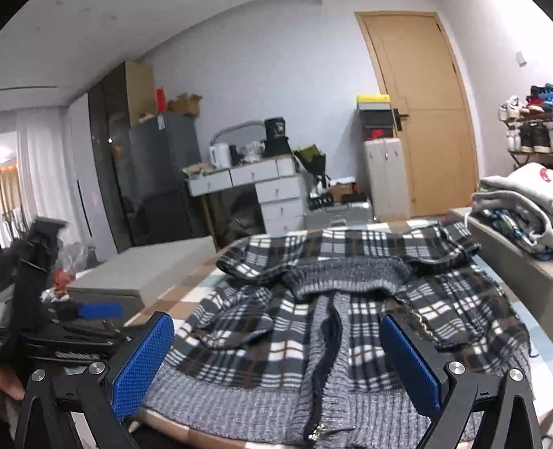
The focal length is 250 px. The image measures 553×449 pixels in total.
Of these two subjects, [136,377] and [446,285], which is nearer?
[136,377]

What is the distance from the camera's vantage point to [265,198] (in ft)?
6.363

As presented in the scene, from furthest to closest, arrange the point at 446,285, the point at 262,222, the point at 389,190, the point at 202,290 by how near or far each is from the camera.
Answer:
the point at 262,222 → the point at 389,190 → the point at 202,290 → the point at 446,285

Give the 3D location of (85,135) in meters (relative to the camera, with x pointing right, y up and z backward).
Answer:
(-2.282, 1.124, -2.142)

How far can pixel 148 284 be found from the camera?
1.533 feet

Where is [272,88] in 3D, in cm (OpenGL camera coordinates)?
(-3.4, 129.2, -207.6)

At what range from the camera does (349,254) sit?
421 mm

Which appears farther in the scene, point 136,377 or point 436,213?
point 436,213

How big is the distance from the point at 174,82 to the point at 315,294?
2.839 metres

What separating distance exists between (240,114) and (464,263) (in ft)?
7.596

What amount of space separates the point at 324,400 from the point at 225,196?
7.432ft

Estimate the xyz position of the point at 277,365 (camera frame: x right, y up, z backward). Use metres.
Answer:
(0.001, -0.153, -0.235)

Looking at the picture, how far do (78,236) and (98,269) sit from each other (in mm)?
2655

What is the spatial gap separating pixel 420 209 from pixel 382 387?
88.10 inches

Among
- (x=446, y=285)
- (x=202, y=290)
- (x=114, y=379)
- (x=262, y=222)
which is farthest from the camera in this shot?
(x=262, y=222)

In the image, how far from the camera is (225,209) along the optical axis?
236.3 cm

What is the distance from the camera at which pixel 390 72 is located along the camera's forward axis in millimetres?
1753

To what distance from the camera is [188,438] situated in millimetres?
157

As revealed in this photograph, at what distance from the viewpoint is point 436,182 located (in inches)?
74.57

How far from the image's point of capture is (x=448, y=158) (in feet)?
5.908

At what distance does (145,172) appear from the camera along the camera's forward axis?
2.056m

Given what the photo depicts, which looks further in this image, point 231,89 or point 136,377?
point 231,89

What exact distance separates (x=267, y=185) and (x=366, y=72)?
4.616ft
